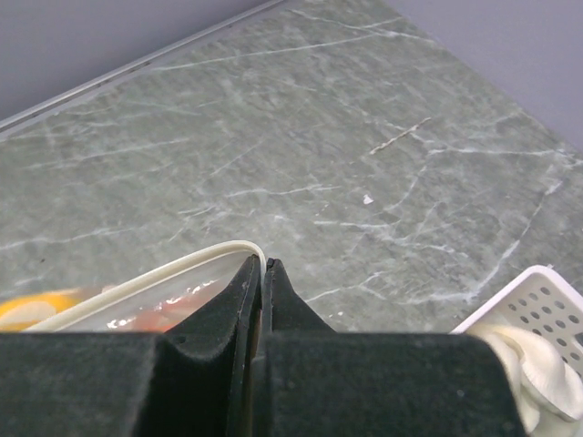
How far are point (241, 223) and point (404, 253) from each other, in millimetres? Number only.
179

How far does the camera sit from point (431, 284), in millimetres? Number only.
414

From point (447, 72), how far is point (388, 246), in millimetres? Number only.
295

